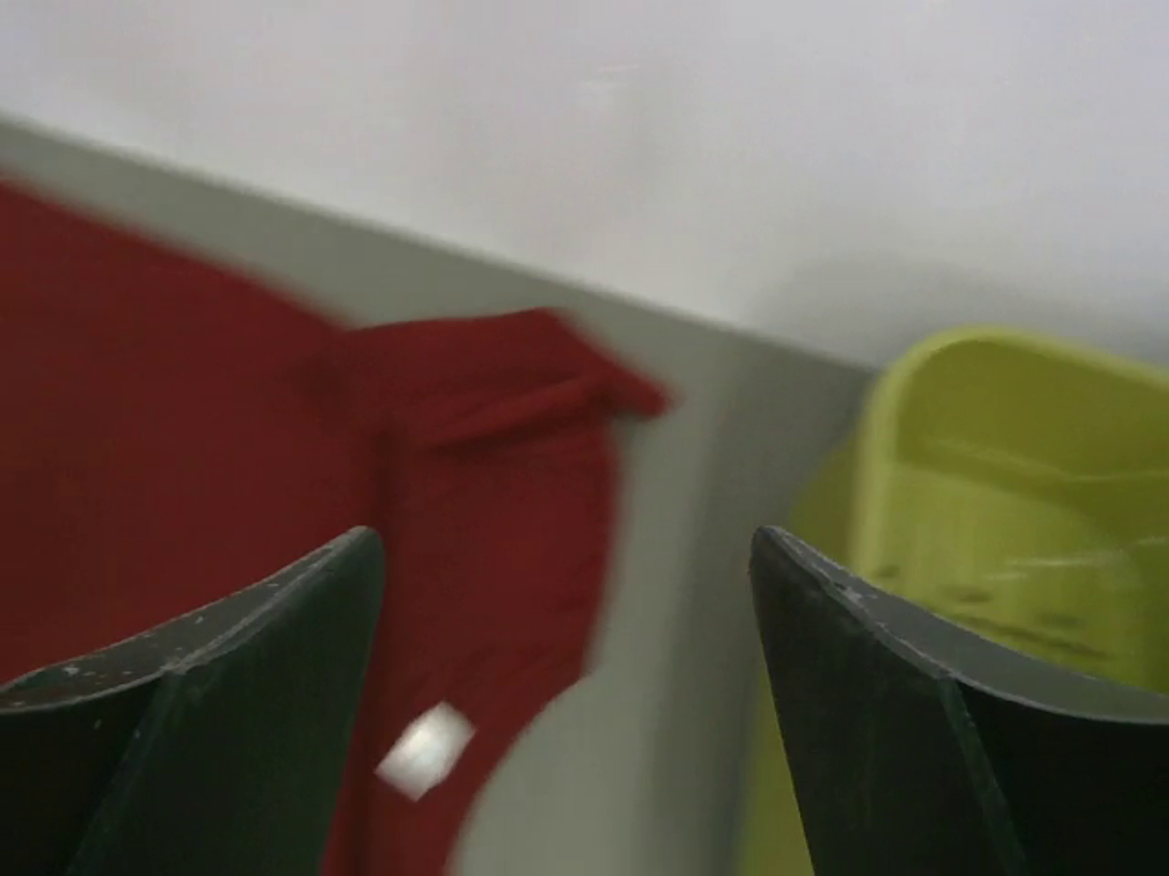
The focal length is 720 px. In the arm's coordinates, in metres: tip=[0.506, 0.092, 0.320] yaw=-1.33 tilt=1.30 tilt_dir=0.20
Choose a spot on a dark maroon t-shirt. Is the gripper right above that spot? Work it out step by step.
Dark maroon t-shirt: pixel (221, 420)
Going straight down, the gripper lands at: (499, 684)
Offset right in the picture ~ -0.182 m
Offset up in the picture ~ 0.154 m
Picture right, in the arm's axes = (cos(yaw), sin(yaw)) = (cos(-1.33), sin(-1.33)) = (0.238, -0.971)
Picture up, in the arm's axes = (-sin(yaw), cos(yaw)) = (0.971, 0.238)
Move = offset right * picture right + offset up * picture up = -0.182 * (0.238, -0.971) + 0.154 * (0.971, 0.238) = (0.106, 0.213) m
Goal = tip + move = (0.506, 0.092) + (0.106, 0.213) = (0.612, 0.305) m
Length of the move = sqrt(0.106**2 + 0.213**2) = 0.238 m
Lined up (within 0.02 m)? 0.238 >= 0.02, so no
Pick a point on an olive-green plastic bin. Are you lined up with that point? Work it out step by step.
Olive-green plastic bin: pixel (1005, 495)
Going straight down, the gripper lands at: (499, 684)
Offset right in the picture ~ 0.335 m
Offset up in the picture ~ 0.125 m
Picture right, in the arm's axes = (cos(yaw), sin(yaw)) = (cos(-1.33), sin(-1.33)) = (0.238, -0.971)
Picture up, in the arm's axes = (-sin(yaw), cos(yaw)) = (0.971, 0.238)
Move = offset right * picture right + offset up * picture up = 0.335 * (0.238, -0.971) + 0.125 * (0.971, 0.238) = (0.201, -0.296) m
Goal = tip + move = (0.506, 0.092) + (0.201, -0.296) = (0.707, -0.204) m
Length of the move = sqrt(0.201**2 + (-0.296)**2) = 0.358 m
Lined up (within 0.02 m)? 0.358 >= 0.02, so no
